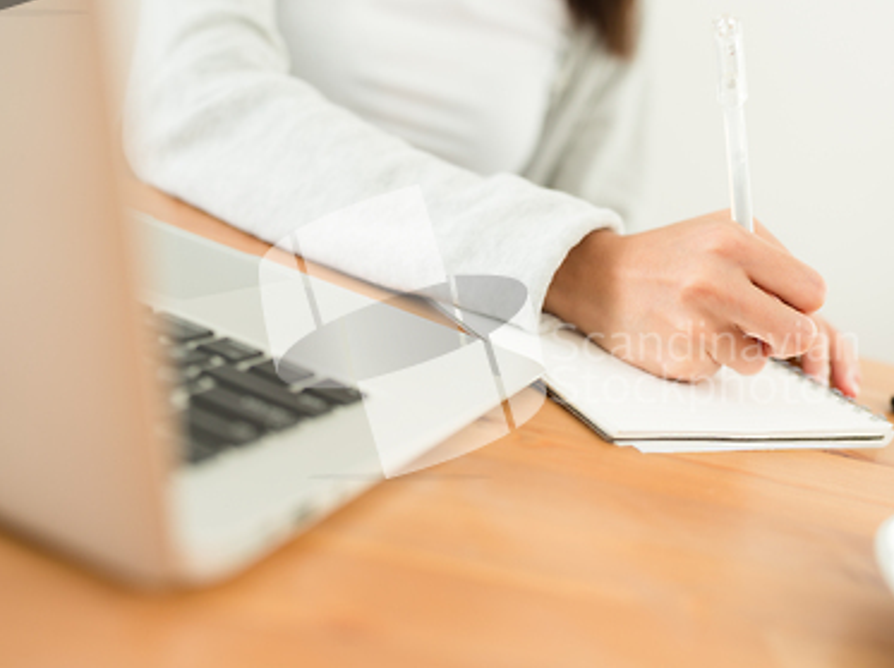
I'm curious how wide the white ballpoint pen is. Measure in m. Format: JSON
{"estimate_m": 0.009}

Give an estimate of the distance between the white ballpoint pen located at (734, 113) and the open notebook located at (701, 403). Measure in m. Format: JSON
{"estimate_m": 0.143}

